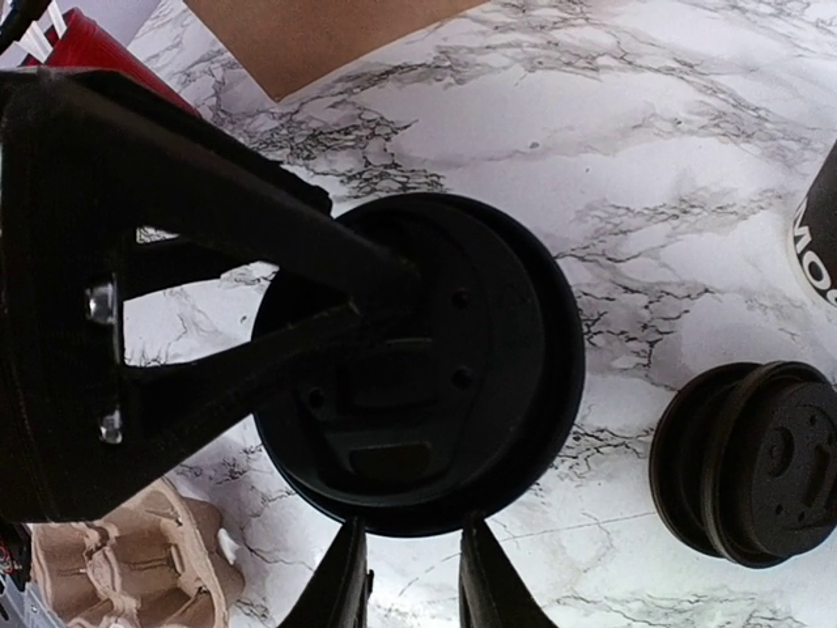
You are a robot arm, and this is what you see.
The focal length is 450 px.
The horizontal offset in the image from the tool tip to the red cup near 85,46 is 219 mm left.
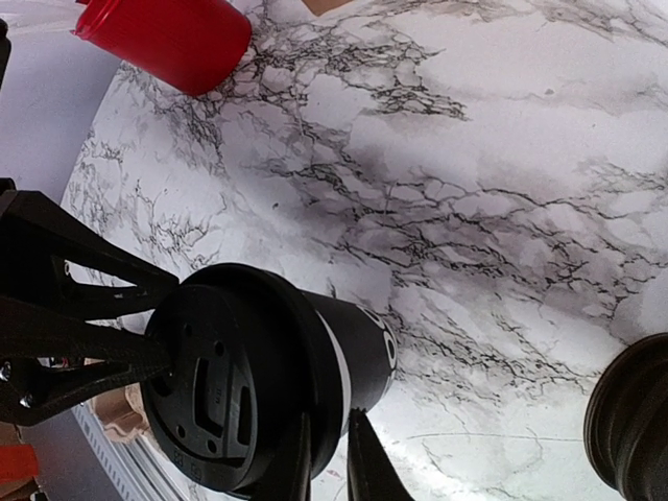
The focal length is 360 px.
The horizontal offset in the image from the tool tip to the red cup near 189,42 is 119 mm left.
